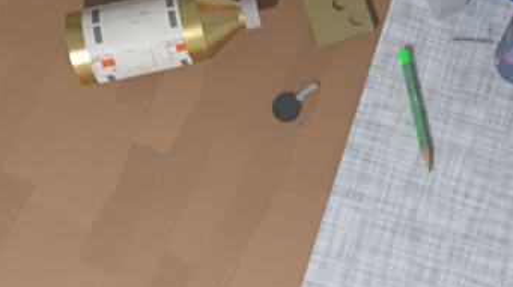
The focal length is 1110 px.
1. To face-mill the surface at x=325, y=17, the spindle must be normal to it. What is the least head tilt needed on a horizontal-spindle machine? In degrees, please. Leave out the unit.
89
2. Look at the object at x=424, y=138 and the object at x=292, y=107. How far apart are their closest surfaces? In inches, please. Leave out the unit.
3.2
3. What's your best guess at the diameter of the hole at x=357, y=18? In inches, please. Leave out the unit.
0.5
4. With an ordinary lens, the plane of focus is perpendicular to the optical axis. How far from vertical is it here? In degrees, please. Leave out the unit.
80
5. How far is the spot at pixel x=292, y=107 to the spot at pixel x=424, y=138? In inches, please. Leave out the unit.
4.9
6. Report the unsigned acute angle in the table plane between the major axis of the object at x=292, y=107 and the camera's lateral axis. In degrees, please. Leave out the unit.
56
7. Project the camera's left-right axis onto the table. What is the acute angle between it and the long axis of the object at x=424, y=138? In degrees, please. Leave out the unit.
80
